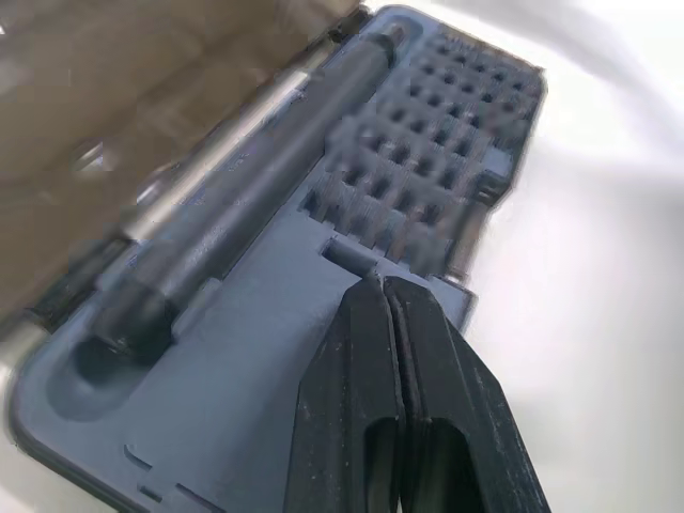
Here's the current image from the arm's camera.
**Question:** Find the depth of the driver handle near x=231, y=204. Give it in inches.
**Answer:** 4.1in

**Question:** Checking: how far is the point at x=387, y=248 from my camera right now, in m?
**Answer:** 0.115m

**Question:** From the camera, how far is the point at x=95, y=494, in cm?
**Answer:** 8.0cm

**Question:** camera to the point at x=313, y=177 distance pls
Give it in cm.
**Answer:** 12.2cm

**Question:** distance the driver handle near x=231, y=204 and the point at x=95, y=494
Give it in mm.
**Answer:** 67mm

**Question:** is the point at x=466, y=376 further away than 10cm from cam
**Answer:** no

